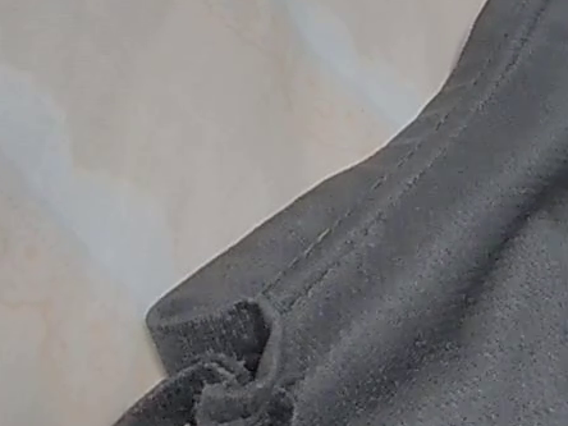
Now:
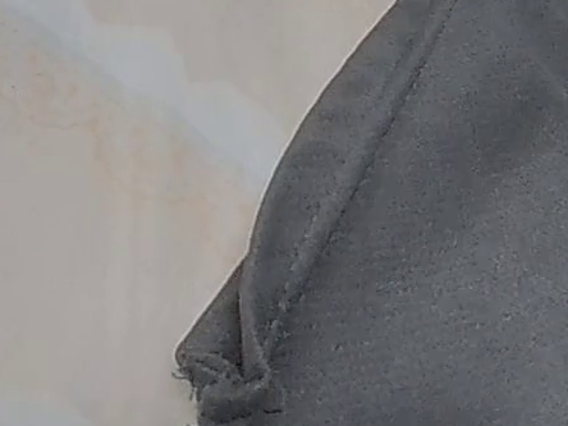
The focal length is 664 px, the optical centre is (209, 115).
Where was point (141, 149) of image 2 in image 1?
[99, 348]
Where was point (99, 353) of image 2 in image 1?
out of view
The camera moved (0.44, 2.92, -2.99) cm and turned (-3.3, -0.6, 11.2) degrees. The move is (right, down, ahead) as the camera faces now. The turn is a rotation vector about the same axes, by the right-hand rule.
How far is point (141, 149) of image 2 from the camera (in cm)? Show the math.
Same point in image 1: (99, 348)
Lens distortion: too large to triangulate
Estimated depth ≈ 14.1 cm
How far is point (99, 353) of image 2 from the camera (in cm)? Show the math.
Same point in image 1: out of view, so can't triangulate
Estimated depth ≈ 12.1 cm
